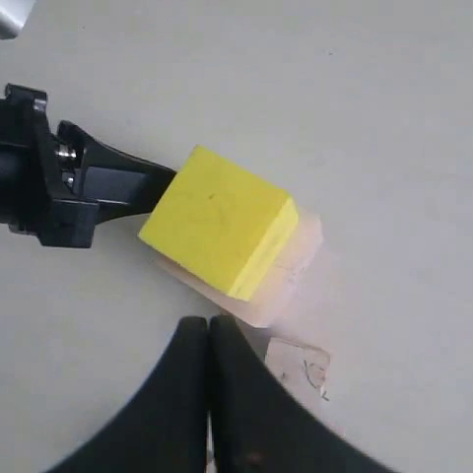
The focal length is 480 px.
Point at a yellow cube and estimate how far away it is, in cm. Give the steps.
Location: (222, 222)
Endpoints: (168, 187), (275, 256)
Span in pixels = √((275 − 168)² + (256 − 187)²) = 127 px
True span ≈ 7.1 cm
Distance = focal length × true span / span in pixels = 480 × 7.1 / 127 = 26.8 cm
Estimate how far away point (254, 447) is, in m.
0.066
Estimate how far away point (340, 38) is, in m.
0.401
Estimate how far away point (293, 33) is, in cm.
41.5
